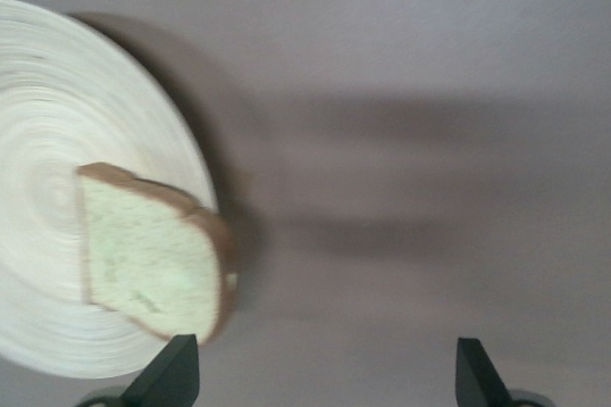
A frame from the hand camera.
(1) How far is the bread at [159, 251] from the end of the gripper fingers, in m? Format: JSON
Solution: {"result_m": 0.189}
(2) How far should the end effector advance along its axis to be level with the plate at [76, 104], in m? Format: JSON
Solution: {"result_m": 0.169}
(3) The plate at [76, 104] is the target. How far do I shift sideways and vertically to align, in m? Format: JSON Count right and down as positive.
Solution: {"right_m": -0.195, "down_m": -0.103}
